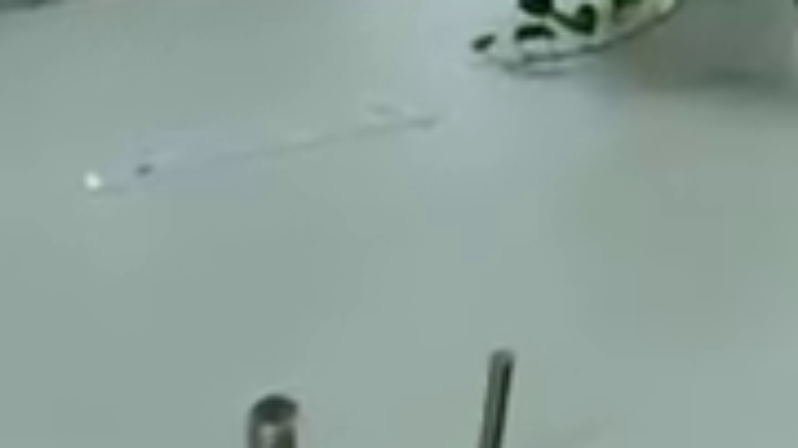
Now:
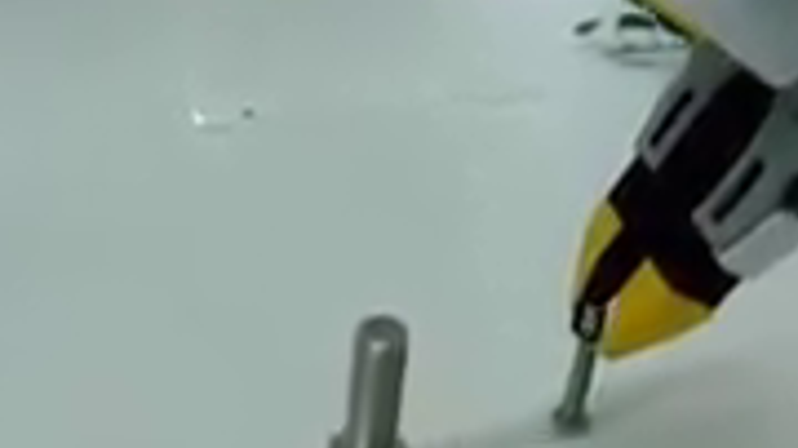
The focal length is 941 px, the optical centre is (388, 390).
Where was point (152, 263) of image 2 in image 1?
[55, 344]
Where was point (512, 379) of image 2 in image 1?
[416, 439]
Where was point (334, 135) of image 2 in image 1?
[232, 186]
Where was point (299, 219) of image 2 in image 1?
[199, 282]
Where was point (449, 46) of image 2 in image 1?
[346, 77]
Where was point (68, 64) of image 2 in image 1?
out of view
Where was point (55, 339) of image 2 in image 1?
out of view
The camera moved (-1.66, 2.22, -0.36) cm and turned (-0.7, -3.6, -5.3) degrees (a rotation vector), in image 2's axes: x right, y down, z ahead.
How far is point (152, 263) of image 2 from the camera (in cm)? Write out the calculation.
Match in image 1: (55, 344)
Lens distortion: too large to triangulate
Depth by eye ≈ 47.4 cm
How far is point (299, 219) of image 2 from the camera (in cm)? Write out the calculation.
Match in image 1: (199, 282)
Lens distortion: small
With the camera's turn undone = (199, 282) rotated by (0.7, 3.6, 5.3) degrees = (271, 257)
Shift in y = 257 − 219 = 38 px
Pixels from centre = 257 − 390 = -133 px
Depth = (focal length × move down − pixels from centre × move ahead) ÷ shift = (941 × 2.22 − (-133) × (-0.36)) ÷ 38 = (2089.02 − 47.88) ÷ 38 = 2041.14 ÷ 38 = 53.7 cm
